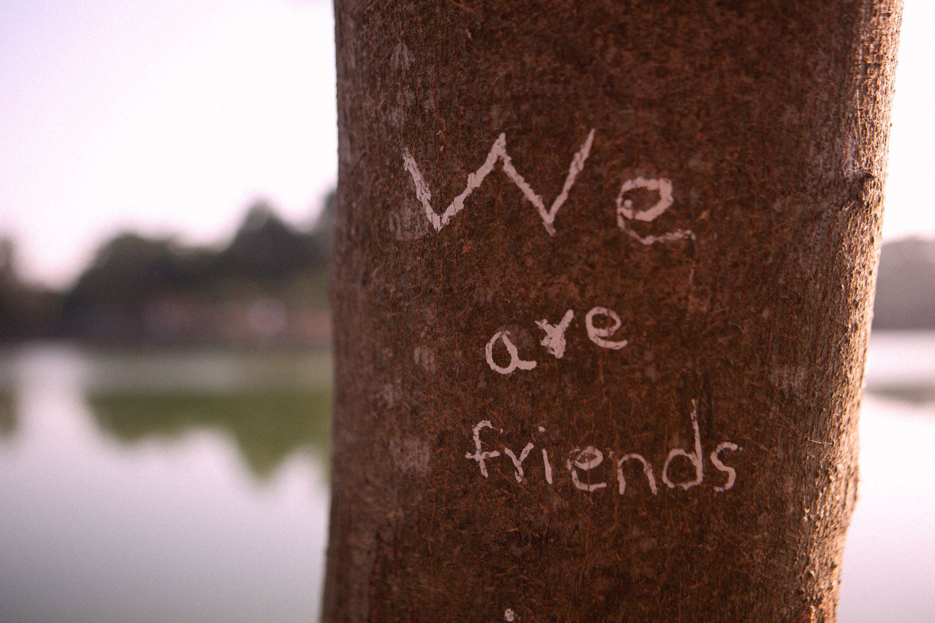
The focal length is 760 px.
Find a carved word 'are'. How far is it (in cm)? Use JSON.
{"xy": [555, 339], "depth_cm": 38.7}
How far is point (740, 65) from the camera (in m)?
0.374
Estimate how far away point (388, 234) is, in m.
0.418
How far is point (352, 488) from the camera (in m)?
0.455
